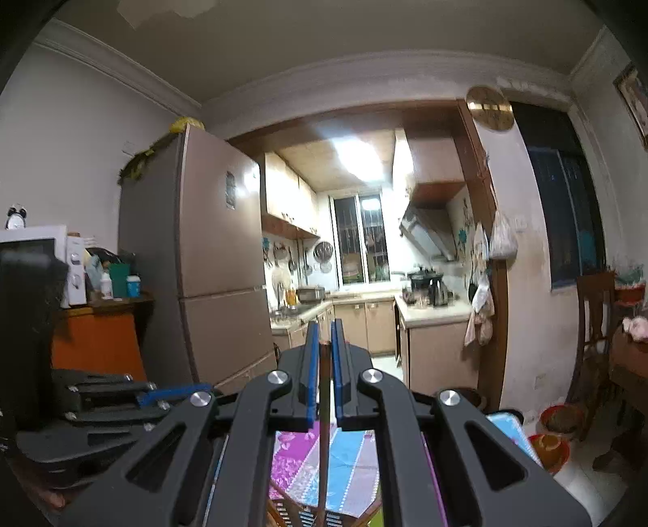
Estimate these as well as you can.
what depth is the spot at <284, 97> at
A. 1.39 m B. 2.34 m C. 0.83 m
A

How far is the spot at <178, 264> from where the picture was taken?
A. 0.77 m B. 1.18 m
A

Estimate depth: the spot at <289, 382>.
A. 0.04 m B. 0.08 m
B

